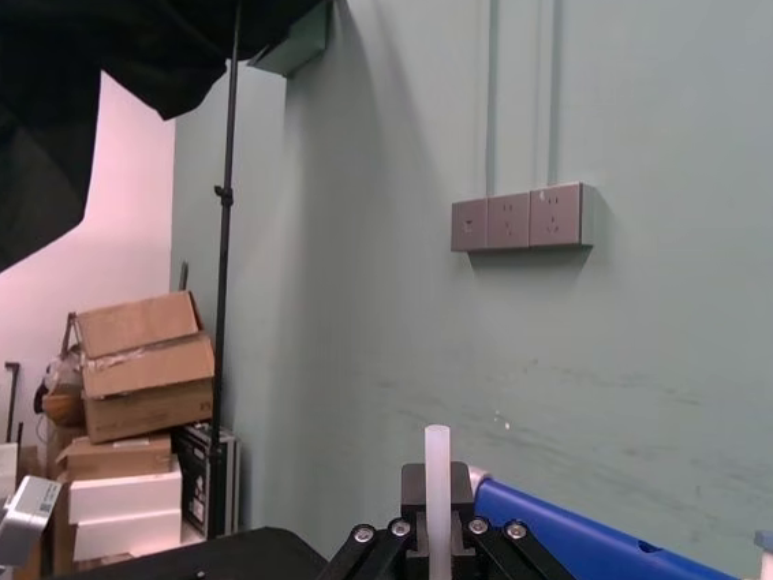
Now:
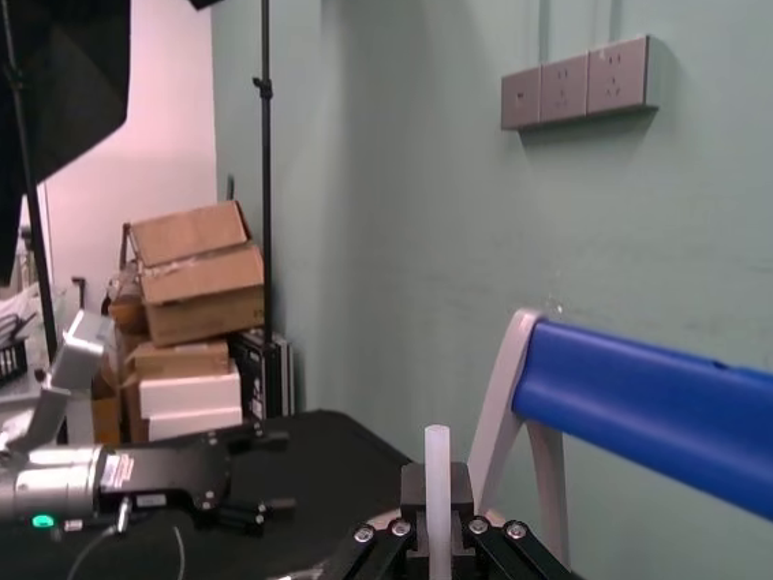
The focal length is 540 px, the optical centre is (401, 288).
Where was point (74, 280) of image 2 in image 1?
[7, 365]
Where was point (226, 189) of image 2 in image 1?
[179, 275]
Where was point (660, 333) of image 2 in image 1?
[601, 456]
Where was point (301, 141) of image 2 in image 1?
[258, 237]
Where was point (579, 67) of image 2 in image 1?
[522, 203]
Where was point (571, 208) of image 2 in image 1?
[517, 329]
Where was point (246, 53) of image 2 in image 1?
[209, 148]
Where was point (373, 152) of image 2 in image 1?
[329, 256]
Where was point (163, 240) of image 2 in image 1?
[109, 331]
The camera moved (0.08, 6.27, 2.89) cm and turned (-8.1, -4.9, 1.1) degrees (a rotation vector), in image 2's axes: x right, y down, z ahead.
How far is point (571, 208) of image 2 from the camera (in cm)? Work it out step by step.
Same point in image 1: (517, 329)
Lens distortion: small
Without the rotation = (517, 329) rotated by (8.1, 4.9, -1.1) degrees = (566, 250)
Parallax in y = 250 - 208 = 42 px
Pixels from centre = 250 - 288 = -38 px
Depth = (focal length · move down - pixels from centre · move ahead) / parallax = (540 · 6.27 - (-38) · 2.89) / 42 = (3385.8 - (-109.82)) / 42 = 3495.62 / 42 = 83.2 cm
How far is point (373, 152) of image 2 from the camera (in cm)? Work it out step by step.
Same point in image 1: (329, 256)
Lens distortion: small
Without the rotation = (329, 256) rotated by (8.1, 4.9, -1.1) degrees = (373, 180)
Parallax in y = 180 - 152 = 28 px
Pixels from centre = 180 - 288 = -108 px
Depth = (focal length · move down - pixels from centre · move ahead) / parallax = (540 · 6.27 - (-108) · 2.89) / 28 = (3385.8 - (-312.12)) / 28 = 3697.92 / 28 = 132.1 cm
